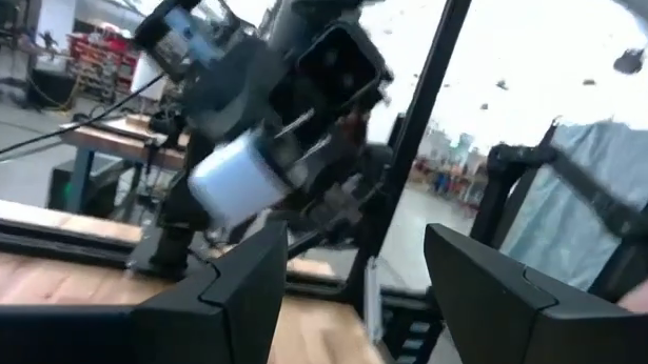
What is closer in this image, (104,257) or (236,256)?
(236,256)

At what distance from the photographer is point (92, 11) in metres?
4.037

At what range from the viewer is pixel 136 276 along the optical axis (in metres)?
0.563

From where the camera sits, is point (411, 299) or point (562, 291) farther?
point (411, 299)

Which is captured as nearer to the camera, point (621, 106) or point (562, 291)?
point (562, 291)

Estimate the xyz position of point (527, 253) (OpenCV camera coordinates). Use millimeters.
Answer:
(1501, 525, 2488)

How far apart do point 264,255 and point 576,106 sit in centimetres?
456.3

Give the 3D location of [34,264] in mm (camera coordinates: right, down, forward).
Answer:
(-437, 125, 511)

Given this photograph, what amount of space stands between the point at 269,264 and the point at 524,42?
170.76 inches

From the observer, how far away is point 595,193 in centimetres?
62.6

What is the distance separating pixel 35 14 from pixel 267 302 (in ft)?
17.699

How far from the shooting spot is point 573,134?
255.1 cm

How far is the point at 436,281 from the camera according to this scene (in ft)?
0.316

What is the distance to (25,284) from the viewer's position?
467 mm

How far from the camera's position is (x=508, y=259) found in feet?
0.256

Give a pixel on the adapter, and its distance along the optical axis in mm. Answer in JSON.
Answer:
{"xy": [235, 186], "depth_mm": 132}

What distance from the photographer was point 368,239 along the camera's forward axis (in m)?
0.679

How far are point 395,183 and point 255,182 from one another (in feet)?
1.760
